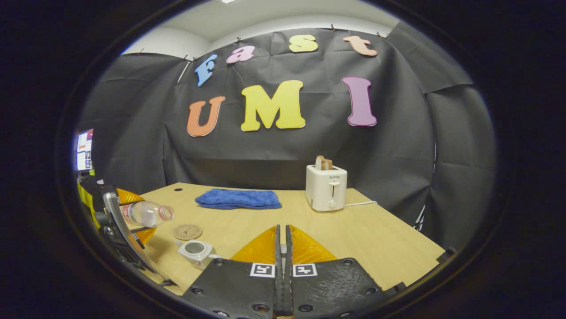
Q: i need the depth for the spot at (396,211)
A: Roughly 585 millimetres from the viewpoint.
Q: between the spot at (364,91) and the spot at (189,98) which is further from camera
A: The spot at (189,98) is deeper.
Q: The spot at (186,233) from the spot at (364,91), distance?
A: Around 926 millimetres.
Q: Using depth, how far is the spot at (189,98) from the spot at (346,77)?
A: I get 1035 millimetres.
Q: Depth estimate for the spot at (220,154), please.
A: It's about 779 millimetres away.
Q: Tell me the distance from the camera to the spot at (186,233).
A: I'd estimate 305 millimetres.
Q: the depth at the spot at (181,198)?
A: About 585 millimetres from the camera.
